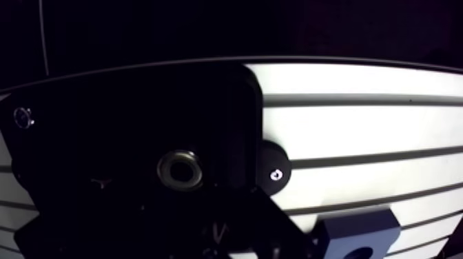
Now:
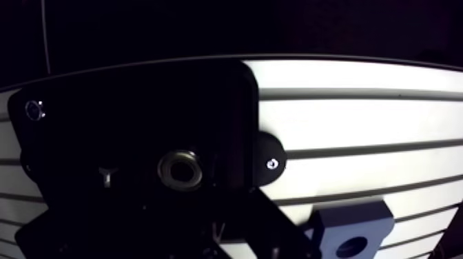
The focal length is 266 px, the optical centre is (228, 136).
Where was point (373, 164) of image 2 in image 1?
[381, 173]
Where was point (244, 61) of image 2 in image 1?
[247, 65]
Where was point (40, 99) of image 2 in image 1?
[29, 106]
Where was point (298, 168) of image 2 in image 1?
[303, 177]
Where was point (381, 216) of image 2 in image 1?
[387, 226]
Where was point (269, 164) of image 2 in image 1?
[273, 175]
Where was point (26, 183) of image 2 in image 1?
[18, 190]
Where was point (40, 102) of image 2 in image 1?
[29, 109]
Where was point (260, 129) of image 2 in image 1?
[264, 137]
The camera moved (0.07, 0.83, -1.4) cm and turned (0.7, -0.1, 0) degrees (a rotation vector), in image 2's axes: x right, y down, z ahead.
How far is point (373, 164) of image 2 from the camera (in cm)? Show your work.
In image 1: (381, 173)
Lens distortion: too large to triangulate
Depth ~ 20.8 cm
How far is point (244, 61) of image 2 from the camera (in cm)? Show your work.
In image 1: (247, 65)
Lens distortion: small
Without the rotation = (247, 65) rotated by (-0.7, 0.1, 0) degrees = (247, 68)
Disparity in y = 68 - 61 = 7 px, too small to triangulate
Depth ~ 16.9 cm
